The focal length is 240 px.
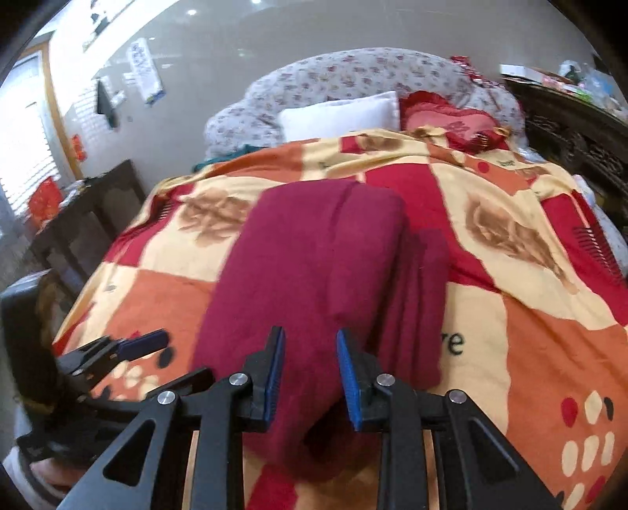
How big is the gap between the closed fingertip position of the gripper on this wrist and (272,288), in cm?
5.8

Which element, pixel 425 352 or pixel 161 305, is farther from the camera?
pixel 161 305

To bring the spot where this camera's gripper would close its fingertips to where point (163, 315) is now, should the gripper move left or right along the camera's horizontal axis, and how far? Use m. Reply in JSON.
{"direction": "left", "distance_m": 0.206}

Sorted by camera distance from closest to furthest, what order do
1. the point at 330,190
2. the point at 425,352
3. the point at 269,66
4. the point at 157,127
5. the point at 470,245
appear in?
the point at 425,352
the point at 330,190
the point at 470,245
the point at 269,66
the point at 157,127

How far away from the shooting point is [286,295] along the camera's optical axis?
0.167 meters

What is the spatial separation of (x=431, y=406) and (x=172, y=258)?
1.248 feet

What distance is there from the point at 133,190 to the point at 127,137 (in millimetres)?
434

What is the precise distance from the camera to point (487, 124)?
502 mm

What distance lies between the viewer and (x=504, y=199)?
11.58 inches

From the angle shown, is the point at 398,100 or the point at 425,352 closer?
the point at 425,352

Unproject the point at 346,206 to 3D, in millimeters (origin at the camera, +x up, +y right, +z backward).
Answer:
(54, 31, -196)

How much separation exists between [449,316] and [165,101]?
66.51 inches

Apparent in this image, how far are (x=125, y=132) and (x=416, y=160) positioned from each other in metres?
1.912

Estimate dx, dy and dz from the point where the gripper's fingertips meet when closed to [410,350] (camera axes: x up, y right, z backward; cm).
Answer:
(-1.6, 6.5, -1.3)

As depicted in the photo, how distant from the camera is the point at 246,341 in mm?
156

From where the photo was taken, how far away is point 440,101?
600 millimetres

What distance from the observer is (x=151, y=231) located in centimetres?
42.5

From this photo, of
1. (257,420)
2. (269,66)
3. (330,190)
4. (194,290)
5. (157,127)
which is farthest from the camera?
(157,127)

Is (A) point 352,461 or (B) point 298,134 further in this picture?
(B) point 298,134

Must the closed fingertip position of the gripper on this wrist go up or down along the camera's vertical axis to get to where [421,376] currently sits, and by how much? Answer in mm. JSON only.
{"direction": "down", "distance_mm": 34}

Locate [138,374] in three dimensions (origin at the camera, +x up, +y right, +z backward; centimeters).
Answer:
(-13.5, -22.2, -23.4)

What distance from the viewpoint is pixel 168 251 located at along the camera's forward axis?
1.146ft

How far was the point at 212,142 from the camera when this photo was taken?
86.9 cm

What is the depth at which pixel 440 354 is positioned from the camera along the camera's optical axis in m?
0.146

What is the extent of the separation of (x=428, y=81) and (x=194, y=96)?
1201 mm

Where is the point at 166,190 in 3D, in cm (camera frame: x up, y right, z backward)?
(21.6, -38.3, -53.6)

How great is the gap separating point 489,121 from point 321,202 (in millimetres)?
772
